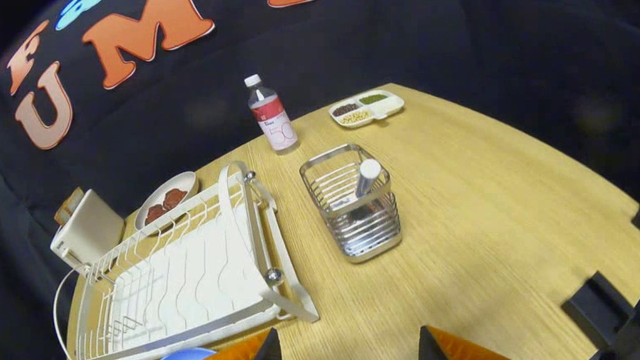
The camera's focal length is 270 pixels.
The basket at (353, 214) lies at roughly 24.2 cm from the camera.
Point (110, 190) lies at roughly 69.1 cm from the camera.
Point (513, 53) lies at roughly 56.8 cm from the camera.
